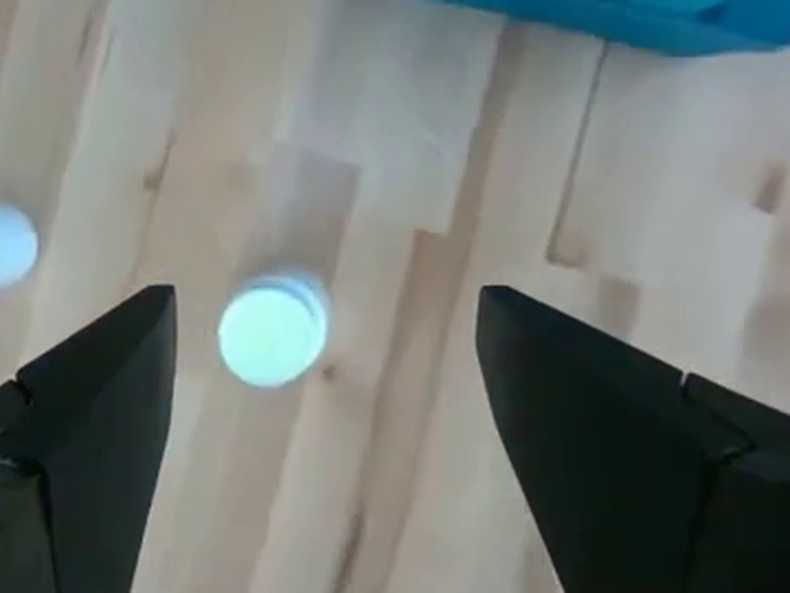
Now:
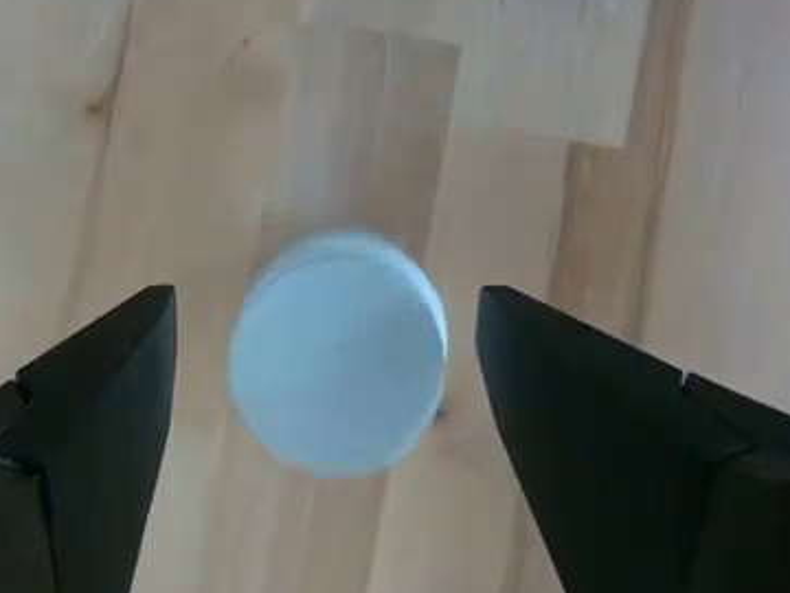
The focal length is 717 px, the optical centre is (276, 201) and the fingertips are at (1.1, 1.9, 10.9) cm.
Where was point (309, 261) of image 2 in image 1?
[265, 285]
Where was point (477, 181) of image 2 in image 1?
[363, 247]
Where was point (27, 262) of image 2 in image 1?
[101, 269]
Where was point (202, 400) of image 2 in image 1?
[198, 356]
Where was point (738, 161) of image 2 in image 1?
[506, 250]
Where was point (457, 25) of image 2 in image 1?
[362, 153]
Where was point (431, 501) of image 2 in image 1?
[321, 425]
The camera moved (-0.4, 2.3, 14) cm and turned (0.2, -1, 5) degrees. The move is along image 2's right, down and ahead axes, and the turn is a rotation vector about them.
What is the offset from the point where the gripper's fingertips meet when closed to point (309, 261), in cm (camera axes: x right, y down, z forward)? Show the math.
Same point in image 1: (265, 285)
Lens distortion: small, but the point shifts too little to triangulate reliably
Depth by eye ≈ 12.0 cm
Right of the camera = (x - centre x) * depth / focal length = (309 - 276) * 12.0 / 717 = 0.6 cm
Down from the camera = (y - centre y) * depth / focal length = (261 - 201) * 12.0 / 717 = 1.0 cm
From the fingertips = (right, down, depth) - fingertips = (0.6, 1.0, 12.0) - (1.1, 1.9, 10.9) = (-0.5, -0.9, 1.1) cm
Between the fingers? maybe
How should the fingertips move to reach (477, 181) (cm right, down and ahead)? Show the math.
Same point in image 1: (363, 247)
Lens distortion: small
Without the rotation = (363, 247) rotated by (-0.2, 1, -5) degrees = (380, 241)
Shift in x = 380 - 477 = -97 px
Pixels from centre = 380 - 276 = 104 px
Depth = (focal length * move right - pixels from centre * move ahead) / shift = (717 * (-0.4) - 104 * 14) / (-97) = (-286.8 - 1456) / (-97) = -1742.8 / (-97) = 18.0 cm
Right of the camera = (x - centre x) * depth / focal length = (477 - 276) * 18.0 / 717 = 5.0 cm
Down from the camera = (y - centre y) * depth / focal length = (181 - 201) * 18.0 / 717 = -0.5 cm
From the fingertips = (right, down, depth) - fingertips = (5.0, -0.5, 18.0) - (1.1, 1.9, 10.9) = (3.9, -2.4, 7.1) cm
Between the fingers? no
